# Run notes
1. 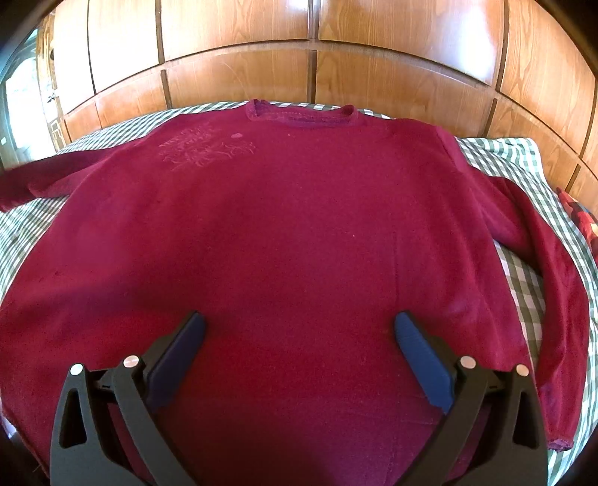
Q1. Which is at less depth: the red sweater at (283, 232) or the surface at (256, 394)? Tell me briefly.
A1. Should be the surface at (256, 394).

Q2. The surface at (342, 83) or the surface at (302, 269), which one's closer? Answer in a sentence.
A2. The surface at (302, 269) is the nearer one.

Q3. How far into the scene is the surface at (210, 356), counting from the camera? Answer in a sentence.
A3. That's 3.6 in.

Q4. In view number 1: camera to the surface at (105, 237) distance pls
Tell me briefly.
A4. Somewhere near 5.2 in.

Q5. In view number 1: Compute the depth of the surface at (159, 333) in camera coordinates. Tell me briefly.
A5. About 3.7 in from the camera.

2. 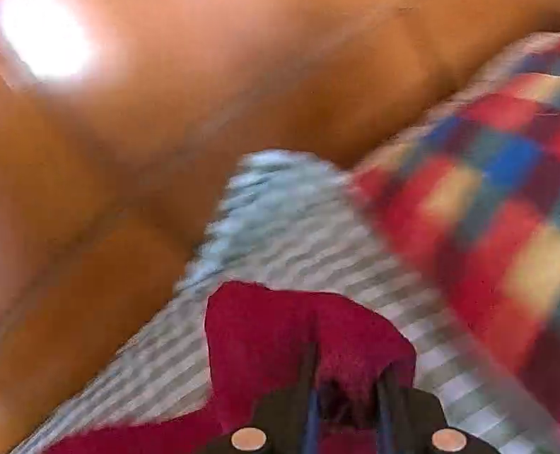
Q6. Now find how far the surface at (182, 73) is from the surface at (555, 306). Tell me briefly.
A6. ~17.6 in

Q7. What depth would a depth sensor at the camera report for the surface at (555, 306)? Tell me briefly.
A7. 7.9 in.

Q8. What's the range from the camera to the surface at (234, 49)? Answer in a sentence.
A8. That's 19.3 in.

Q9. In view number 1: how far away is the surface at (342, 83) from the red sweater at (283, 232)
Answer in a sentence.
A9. They're about 17.7 in apart.

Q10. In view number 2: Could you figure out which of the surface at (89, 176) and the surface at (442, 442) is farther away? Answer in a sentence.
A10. The surface at (89, 176) is farther.

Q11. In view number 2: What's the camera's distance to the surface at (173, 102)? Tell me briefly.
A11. 19.6 in, roughly.

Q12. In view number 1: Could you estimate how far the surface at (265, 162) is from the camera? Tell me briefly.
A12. About 6.9 in from the camera.

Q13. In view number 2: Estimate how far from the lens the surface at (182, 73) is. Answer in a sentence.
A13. Its depth is about 19.1 in.

